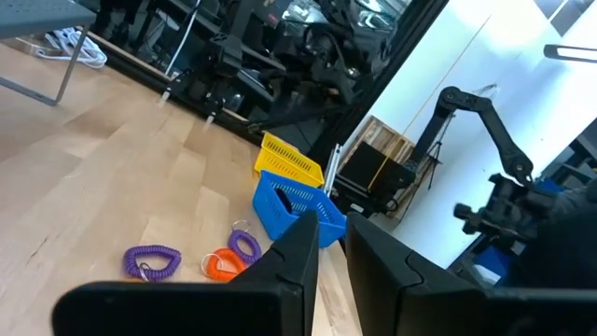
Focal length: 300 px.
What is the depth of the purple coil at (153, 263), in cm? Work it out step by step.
Physical size ≈ 5.0 cm
Edges: (123, 263), (179, 263)
Size in the image = 179 − 123 = 56 px
Depth = focal length × physical size ÷ size in the image = 300 × 5.0 ÷ 56 = 26.8 cm
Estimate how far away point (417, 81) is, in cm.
204.7
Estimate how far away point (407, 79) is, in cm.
206.0
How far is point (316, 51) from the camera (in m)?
0.504
